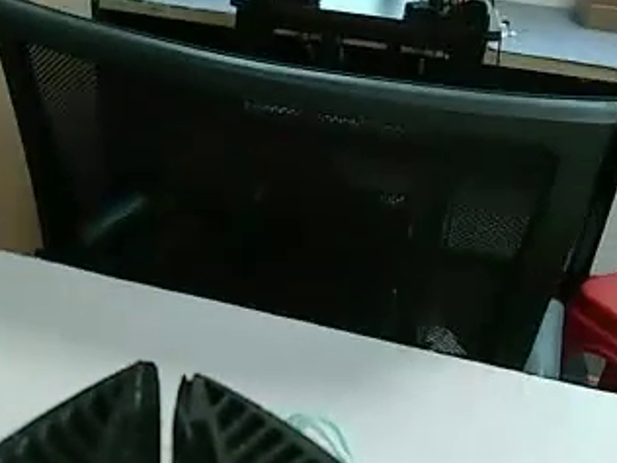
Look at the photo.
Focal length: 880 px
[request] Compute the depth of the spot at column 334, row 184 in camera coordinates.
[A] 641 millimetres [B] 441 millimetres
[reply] A
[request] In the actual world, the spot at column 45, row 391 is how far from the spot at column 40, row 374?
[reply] 18 millimetres
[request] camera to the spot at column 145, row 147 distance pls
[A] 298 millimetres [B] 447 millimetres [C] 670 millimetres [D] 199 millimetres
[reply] C
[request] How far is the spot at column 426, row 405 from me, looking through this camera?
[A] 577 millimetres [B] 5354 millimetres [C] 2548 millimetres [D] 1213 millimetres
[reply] A
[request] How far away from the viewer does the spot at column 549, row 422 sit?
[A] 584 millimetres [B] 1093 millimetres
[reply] A
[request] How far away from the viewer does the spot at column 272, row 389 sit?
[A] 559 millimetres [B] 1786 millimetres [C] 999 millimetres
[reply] A
